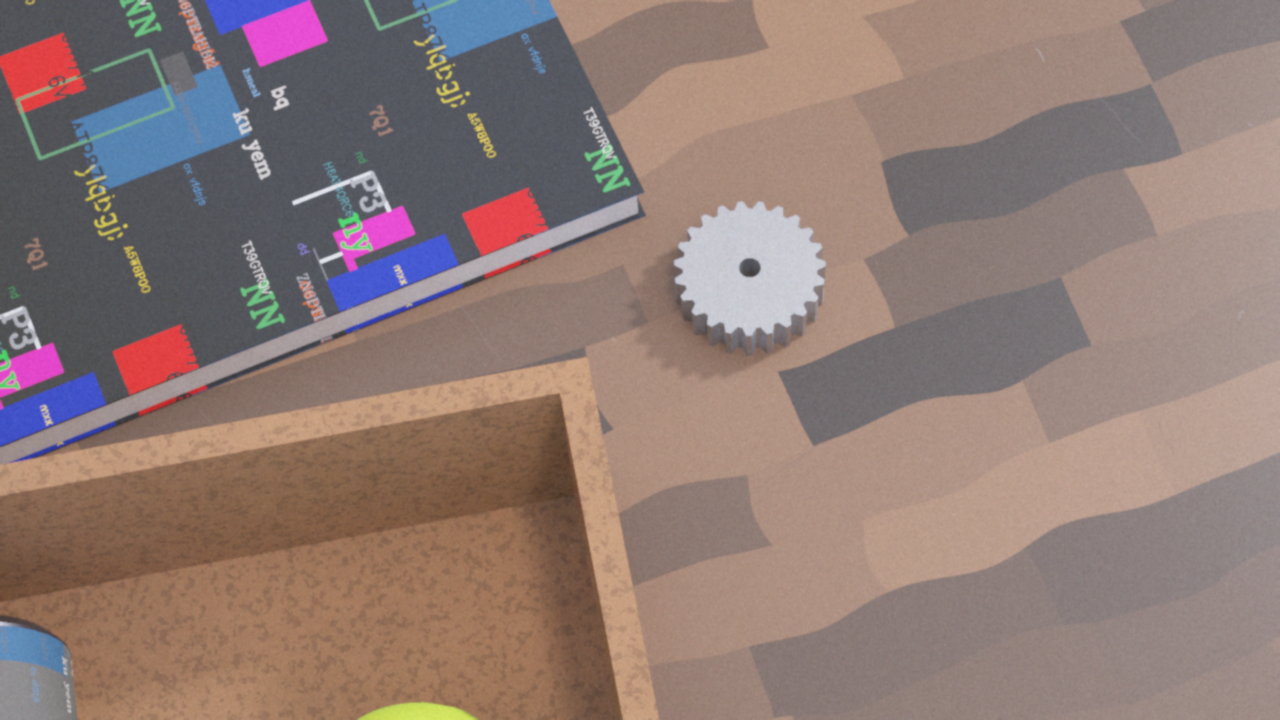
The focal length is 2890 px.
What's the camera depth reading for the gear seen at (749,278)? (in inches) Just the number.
34.3
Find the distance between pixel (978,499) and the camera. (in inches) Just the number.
33.6
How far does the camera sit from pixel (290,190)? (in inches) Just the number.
35.0
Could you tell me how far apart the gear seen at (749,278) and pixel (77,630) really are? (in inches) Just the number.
8.8
